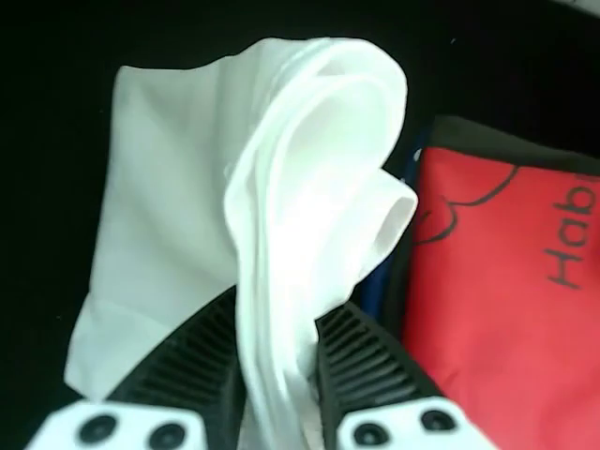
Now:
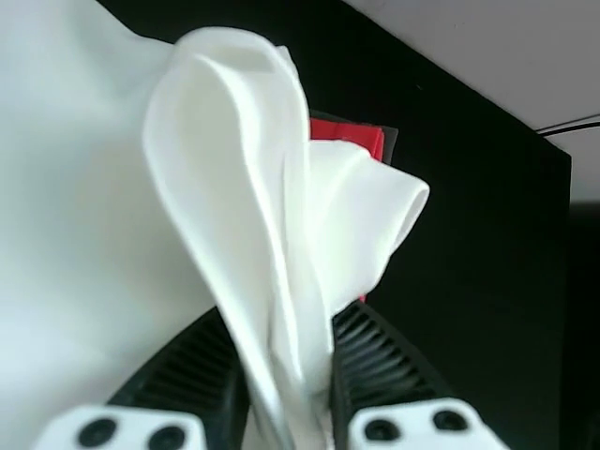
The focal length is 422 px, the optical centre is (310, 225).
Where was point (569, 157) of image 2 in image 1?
out of view
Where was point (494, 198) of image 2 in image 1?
out of view
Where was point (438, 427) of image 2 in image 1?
on the gripper
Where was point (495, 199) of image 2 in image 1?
out of view
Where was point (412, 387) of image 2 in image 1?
on the gripper
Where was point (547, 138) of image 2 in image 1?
out of view
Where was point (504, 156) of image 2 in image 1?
out of view
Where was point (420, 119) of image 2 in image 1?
out of view
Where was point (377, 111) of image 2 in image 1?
out of view
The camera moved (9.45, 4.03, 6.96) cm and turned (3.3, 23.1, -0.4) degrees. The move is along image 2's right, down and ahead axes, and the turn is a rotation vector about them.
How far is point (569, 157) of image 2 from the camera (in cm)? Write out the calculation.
In image 1: out of view, so can't triangulate
Depth by eye ≈ 40.0 cm
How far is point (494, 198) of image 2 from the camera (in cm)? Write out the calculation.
In image 1: out of view, so can't triangulate
Depth by eye ≈ 33.9 cm
